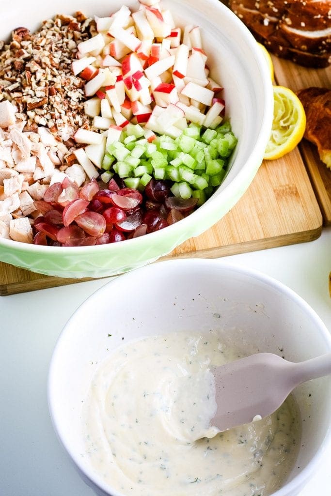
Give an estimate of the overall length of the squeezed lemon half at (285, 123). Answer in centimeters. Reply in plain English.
Measured end to end, the squeezed lemon half at (285, 123) is approximately 5.5 centimeters.
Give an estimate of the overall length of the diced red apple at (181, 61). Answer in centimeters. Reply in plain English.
The estimate for the length of the diced red apple at (181, 61) is 2.6 centimeters.
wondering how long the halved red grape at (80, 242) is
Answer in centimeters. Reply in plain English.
Taking its longest dimension, the halved red grape at (80, 242) measures about 2.5 centimeters.
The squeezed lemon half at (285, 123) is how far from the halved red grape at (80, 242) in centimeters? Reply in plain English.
The halved red grape at (80, 242) and the squeezed lemon half at (285, 123) sit about 20.5 centimeters from each other.
